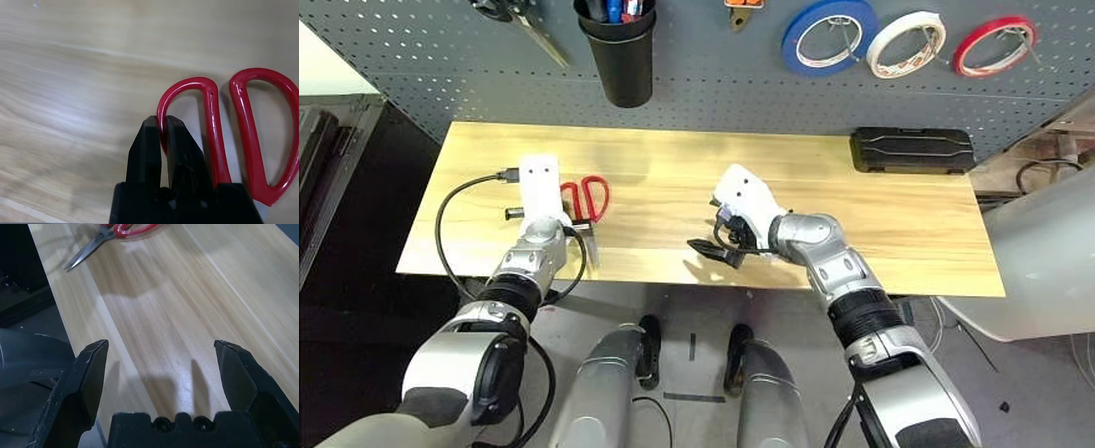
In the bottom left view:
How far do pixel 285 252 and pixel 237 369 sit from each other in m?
0.20

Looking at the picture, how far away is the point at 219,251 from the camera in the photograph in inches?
9.05

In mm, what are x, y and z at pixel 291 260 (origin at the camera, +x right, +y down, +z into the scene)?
(166, -86, 215)

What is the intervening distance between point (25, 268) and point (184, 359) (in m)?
0.91

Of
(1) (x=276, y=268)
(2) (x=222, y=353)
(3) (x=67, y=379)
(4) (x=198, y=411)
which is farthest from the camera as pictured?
(1) (x=276, y=268)

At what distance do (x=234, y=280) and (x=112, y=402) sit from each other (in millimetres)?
187

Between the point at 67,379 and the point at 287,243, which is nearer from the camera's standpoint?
the point at 67,379

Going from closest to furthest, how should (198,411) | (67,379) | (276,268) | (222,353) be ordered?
(67,379) < (222,353) < (198,411) < (276,268)

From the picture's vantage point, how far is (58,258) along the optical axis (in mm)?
247

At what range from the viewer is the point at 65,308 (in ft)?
0.72

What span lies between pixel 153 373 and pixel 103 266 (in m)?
0.15

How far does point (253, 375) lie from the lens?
85 mm

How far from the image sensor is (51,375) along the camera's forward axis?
34.7 cm

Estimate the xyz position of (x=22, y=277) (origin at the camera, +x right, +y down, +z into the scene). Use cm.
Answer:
(-57.4, -26.4, 84.6)

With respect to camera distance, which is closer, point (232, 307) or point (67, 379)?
point (67, 379)

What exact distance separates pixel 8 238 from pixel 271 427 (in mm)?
924

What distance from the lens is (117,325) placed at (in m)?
0.21

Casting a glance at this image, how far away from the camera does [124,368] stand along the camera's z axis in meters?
0.19

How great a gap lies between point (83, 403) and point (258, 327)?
18.4 cm

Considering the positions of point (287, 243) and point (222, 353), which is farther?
point (287, 243)

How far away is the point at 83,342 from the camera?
202mm

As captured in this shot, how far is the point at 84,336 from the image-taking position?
20.5 cm

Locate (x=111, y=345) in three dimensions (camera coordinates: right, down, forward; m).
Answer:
(-0.038, 0.011, 0.199)
